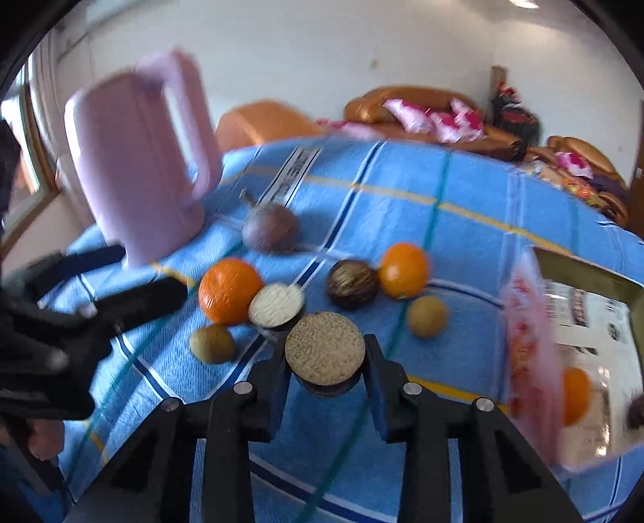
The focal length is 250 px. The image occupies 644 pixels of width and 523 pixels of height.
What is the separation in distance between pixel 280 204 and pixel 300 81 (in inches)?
85.95

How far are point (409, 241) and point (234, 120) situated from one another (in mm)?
1098

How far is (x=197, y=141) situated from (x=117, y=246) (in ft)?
0.36

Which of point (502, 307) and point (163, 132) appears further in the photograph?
point (163, 132)

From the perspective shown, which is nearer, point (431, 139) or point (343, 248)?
point (343, 248)

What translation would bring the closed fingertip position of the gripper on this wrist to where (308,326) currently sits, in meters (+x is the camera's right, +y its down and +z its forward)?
(-0.008, -0.015, -0.024)

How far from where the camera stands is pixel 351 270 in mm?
160

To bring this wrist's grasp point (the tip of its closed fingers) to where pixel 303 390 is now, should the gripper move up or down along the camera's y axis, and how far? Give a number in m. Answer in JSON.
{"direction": "down", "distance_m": 0.026}

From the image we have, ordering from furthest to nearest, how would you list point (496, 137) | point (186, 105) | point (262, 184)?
point (496, 137), point (262, 184), point (186, 105)

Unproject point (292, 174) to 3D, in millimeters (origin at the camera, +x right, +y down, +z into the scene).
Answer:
(-36, -113, 255)

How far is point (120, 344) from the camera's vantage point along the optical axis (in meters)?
0.14

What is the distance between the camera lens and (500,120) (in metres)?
2.23

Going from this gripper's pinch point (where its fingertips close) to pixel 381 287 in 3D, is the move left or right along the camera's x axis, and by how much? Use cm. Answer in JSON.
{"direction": "right", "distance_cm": 3.8}

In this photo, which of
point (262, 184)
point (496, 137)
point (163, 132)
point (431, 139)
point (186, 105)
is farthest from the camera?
point (496, 137)

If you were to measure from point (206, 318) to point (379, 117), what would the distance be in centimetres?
221.4

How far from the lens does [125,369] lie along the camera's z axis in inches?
5.12

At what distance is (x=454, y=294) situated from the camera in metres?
0.16

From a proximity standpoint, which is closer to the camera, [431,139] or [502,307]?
[502,307]

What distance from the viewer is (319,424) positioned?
0.11 metres

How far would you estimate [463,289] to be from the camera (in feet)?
0.54

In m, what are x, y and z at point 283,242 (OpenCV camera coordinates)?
(-0.033, -0.028, 0.195)

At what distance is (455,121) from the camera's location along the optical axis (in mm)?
1832

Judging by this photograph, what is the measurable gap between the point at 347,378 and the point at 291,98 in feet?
7.50

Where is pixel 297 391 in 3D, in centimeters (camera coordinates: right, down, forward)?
(-1.5, 6.3, 12.6)

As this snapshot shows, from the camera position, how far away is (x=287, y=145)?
279 millimetres

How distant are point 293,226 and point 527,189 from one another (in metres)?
0.23

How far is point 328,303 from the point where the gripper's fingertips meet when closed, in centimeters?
4.4
